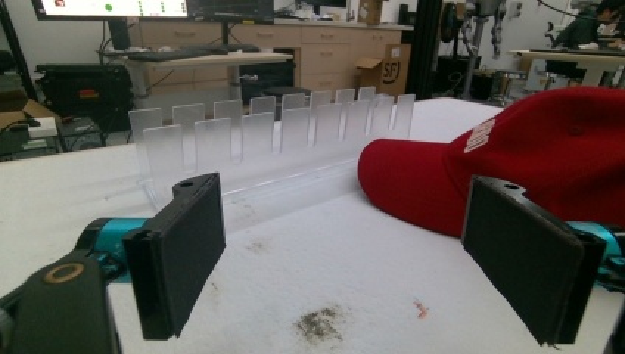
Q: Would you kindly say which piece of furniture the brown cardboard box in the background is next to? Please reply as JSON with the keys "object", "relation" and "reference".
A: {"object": "cardboard box", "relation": "next to", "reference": "drawers"}
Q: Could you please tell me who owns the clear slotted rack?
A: Sorry, the photo can't show that.
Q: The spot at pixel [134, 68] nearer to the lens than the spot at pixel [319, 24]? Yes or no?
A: Yes.
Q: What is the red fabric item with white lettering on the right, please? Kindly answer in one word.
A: Cap
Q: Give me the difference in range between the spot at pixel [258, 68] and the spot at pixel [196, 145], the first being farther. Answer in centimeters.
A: 227.6 centimeters farther.
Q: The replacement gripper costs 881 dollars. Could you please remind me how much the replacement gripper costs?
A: 881 dollars
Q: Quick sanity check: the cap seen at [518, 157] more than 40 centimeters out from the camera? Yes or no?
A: No.
